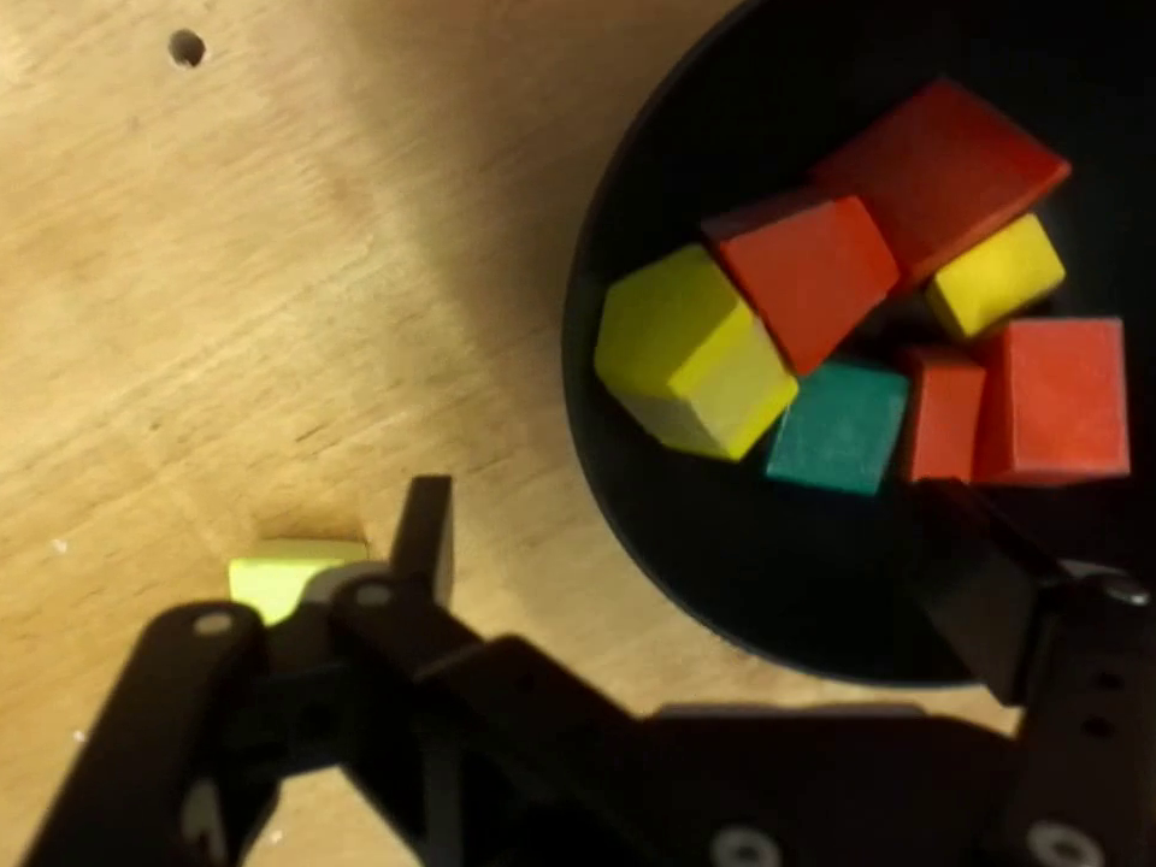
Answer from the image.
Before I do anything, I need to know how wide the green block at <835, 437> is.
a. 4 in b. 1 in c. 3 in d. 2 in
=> b
